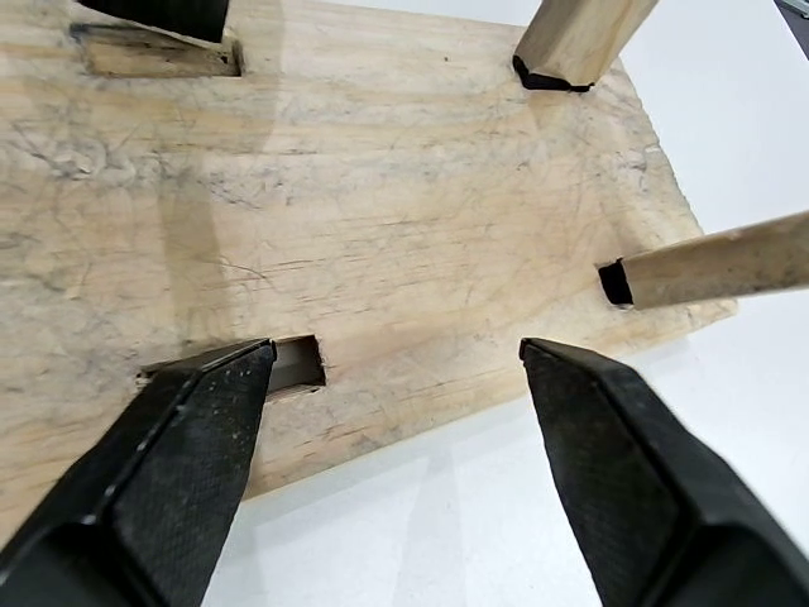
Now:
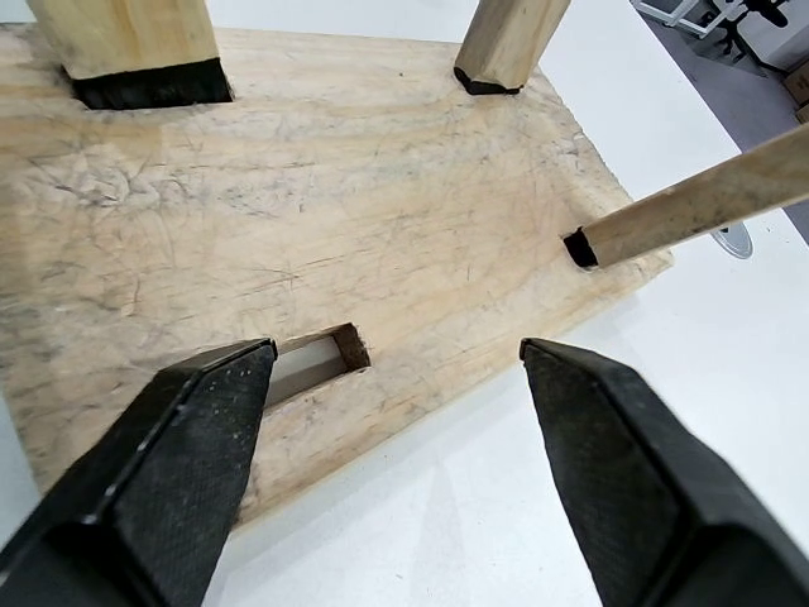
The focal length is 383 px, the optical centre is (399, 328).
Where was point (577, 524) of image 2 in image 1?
on the gripper
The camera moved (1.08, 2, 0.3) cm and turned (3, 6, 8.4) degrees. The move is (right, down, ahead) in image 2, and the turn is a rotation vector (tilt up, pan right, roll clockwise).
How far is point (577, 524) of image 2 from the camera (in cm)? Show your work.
Match in image 1: it moves with the camera, so can't triangulate
Depth ~ 7.3 cm
